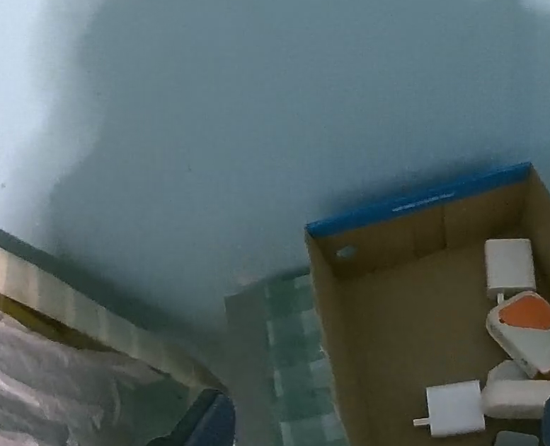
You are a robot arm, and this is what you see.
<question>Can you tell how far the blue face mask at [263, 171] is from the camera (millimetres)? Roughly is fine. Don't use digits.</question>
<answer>Not visible</answer>
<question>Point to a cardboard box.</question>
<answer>[369, 335]</answer>
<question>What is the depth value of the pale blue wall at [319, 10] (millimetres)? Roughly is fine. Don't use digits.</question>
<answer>Two hundred seventy-seven millimetres</answer>
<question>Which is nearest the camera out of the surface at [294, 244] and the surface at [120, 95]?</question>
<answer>The surface at [120, 95]</answer>
